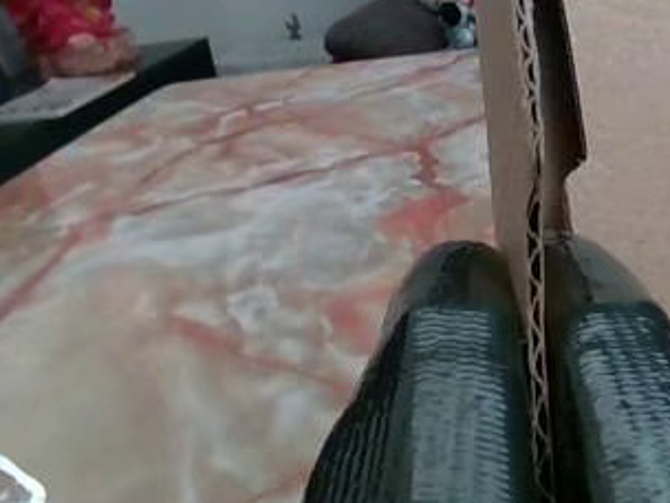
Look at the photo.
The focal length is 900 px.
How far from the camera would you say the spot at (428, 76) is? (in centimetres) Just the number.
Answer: 78
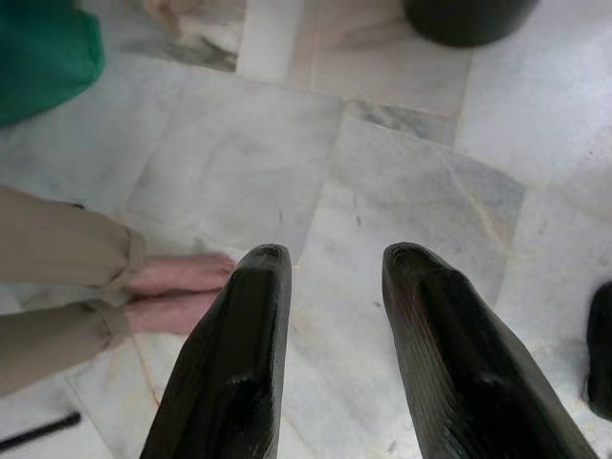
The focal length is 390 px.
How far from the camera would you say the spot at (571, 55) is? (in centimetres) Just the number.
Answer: 62
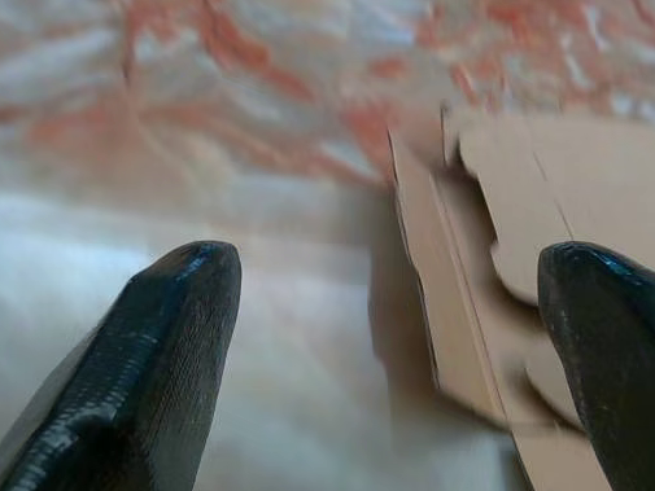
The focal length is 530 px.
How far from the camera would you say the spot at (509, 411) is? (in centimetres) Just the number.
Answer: 14
